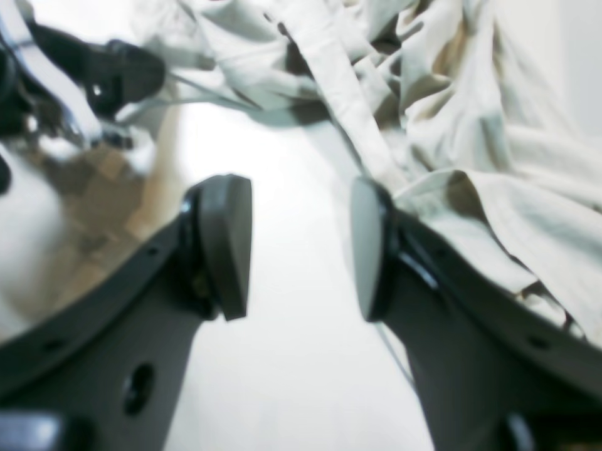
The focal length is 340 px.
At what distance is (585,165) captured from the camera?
0.753 feet

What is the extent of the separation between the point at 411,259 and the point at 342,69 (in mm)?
196

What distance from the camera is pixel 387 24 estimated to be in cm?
24.8

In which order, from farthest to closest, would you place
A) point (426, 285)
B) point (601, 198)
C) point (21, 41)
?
point (601, 198)
point (21, 41)
point (426, 285)

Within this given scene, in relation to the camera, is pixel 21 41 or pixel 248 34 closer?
pixel 21 41

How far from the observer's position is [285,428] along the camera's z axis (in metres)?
0.200

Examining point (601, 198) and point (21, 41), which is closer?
point (21, 41)

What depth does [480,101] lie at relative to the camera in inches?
7.86

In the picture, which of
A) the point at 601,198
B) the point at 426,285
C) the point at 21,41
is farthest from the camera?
the point at 601,198

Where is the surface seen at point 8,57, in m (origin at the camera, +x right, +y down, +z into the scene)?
(-0.136, -0.078, 0.157)

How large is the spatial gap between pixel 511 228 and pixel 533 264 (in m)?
0.024

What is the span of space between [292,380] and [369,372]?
0.048 metres

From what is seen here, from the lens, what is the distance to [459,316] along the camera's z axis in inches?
2.57

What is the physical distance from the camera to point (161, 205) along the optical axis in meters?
0.236

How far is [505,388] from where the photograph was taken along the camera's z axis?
0.054 meters

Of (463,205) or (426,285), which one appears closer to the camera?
(426,285)

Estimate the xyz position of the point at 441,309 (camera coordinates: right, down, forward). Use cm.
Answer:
(2.9, 1.7, 7.1)

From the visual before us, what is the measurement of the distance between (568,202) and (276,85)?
0.206 meters

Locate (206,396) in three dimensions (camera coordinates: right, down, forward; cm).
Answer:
(-5.6, 10.1, 20.1)

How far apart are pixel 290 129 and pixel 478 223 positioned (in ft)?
0.486

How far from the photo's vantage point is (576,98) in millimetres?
301

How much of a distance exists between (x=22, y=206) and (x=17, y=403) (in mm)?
240

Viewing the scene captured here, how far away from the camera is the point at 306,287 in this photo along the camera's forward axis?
0.740 feet
